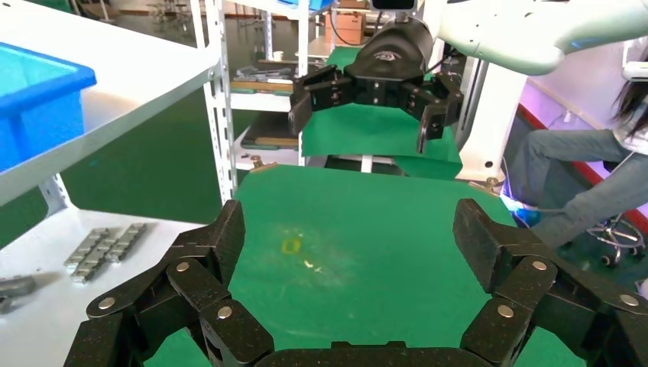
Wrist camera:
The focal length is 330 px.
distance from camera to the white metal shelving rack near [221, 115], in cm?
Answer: 63.4 cm
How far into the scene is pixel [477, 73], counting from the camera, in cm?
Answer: 154.5 cm
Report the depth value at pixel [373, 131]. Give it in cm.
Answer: 127.0 cm
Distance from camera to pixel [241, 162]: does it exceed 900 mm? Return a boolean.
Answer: true
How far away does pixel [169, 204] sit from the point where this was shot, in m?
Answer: 1.850 m
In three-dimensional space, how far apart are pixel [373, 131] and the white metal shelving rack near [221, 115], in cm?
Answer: 74.6 cm
